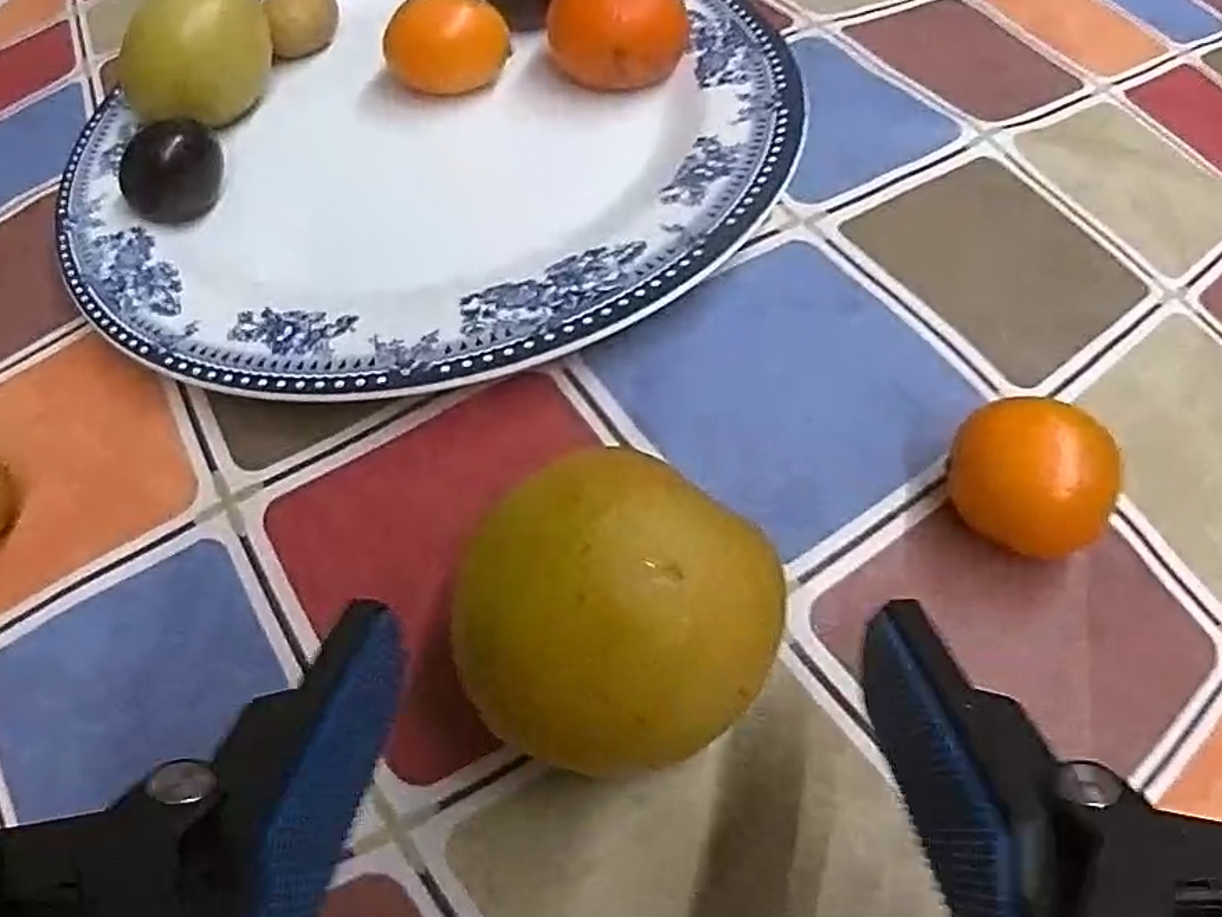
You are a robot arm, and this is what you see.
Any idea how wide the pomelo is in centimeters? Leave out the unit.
4.7
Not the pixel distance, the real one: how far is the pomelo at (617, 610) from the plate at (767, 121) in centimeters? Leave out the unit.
15.1
